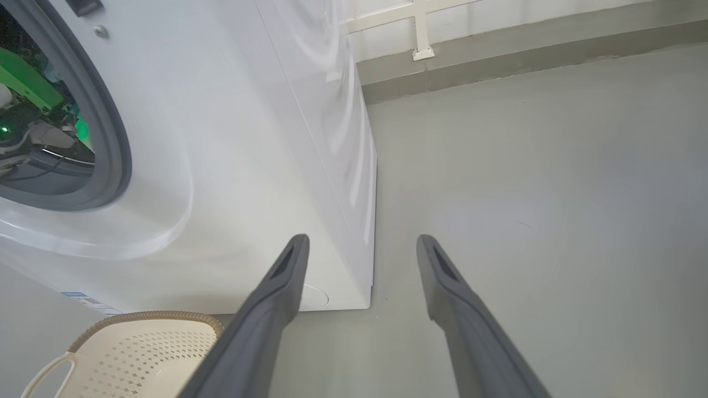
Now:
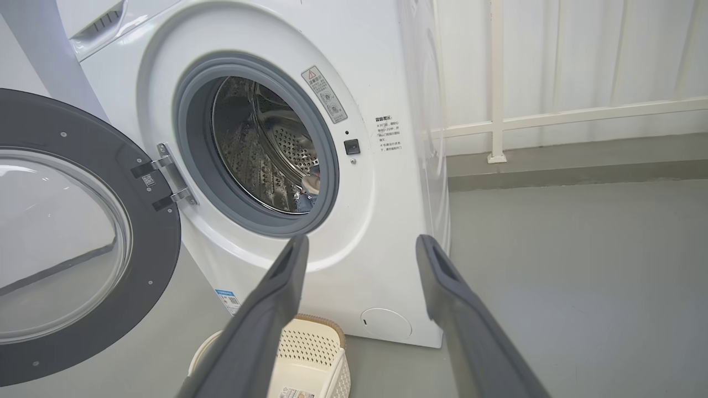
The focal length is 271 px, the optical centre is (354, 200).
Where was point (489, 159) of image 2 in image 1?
[414, 55]
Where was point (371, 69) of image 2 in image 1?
out of view
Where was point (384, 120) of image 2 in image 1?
out of view
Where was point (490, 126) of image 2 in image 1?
[411, 8]
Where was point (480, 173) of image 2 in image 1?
[405, 74]
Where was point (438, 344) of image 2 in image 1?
[365, 304]
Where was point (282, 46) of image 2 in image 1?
out of view
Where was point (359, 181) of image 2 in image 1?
[140, 82]
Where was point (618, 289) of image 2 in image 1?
[567, 190]
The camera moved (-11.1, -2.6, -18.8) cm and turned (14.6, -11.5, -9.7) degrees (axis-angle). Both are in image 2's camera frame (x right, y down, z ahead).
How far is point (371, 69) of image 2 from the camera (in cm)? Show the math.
Same point in image 1: out of view, so can't triangulate
Estimated depth ≈ 32.5 cm
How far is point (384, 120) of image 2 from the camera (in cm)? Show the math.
Same point in image 1: out of view, so can't triangulate
Estimated depth ≈ 34.9 cm
